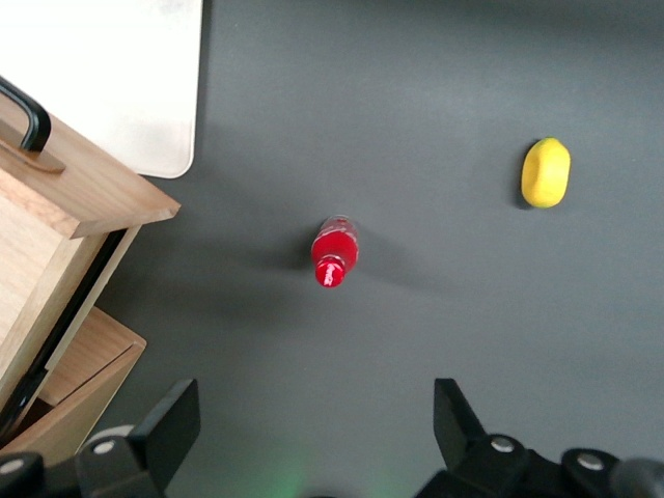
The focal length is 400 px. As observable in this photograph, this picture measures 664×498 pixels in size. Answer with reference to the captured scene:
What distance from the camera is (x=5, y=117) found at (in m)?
0.302

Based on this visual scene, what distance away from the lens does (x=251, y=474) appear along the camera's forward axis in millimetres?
668

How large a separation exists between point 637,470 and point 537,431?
63.4 cm

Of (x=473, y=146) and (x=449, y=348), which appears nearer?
(x=473, y=146)

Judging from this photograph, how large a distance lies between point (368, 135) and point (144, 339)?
1.493ft

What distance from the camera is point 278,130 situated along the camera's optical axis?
0.529 m

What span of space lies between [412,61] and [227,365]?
0.508 metres

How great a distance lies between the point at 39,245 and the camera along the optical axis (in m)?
0.321

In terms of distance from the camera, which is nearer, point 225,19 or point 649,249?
point 225,19

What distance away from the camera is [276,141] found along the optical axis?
53.3 centimetres

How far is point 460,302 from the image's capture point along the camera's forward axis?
573mm

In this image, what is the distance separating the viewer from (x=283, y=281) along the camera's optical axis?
58.0 cm

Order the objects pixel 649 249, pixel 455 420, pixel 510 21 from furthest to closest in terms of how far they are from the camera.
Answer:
pixel 649 249
pixel 510 21
pixel 455 420

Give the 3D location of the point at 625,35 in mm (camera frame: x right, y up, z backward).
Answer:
(350, 260, -481)

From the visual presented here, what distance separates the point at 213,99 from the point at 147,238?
0.719 feet

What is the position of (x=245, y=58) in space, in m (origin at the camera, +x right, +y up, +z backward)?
(-0.117, 0.244, -0.509)

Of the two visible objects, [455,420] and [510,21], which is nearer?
[455,420]

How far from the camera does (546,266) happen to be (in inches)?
21.79

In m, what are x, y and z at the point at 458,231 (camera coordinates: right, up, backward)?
(0.166, 0.024, -0.549)

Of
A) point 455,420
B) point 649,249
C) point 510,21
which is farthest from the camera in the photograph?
point 649,249

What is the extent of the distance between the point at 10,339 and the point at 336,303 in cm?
37.5

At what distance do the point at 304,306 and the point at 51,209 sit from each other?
0.379 metres

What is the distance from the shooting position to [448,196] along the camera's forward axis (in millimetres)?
538
